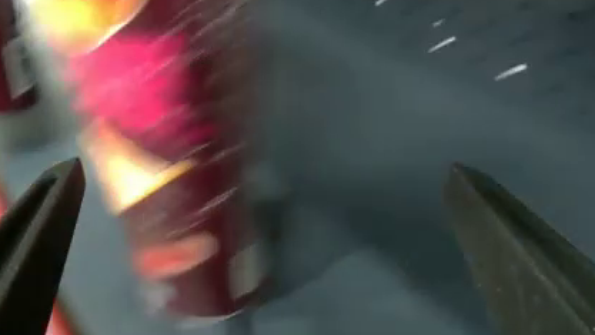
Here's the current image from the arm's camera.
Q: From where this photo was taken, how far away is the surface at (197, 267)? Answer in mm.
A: 188 mm.
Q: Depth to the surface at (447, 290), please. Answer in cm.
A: 23.4 cm.
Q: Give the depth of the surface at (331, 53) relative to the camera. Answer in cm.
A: 38.8 cm.
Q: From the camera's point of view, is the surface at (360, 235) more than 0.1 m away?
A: Yes.
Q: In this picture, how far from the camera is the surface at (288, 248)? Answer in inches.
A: 9.9 in.
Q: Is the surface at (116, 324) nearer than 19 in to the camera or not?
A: Yes.
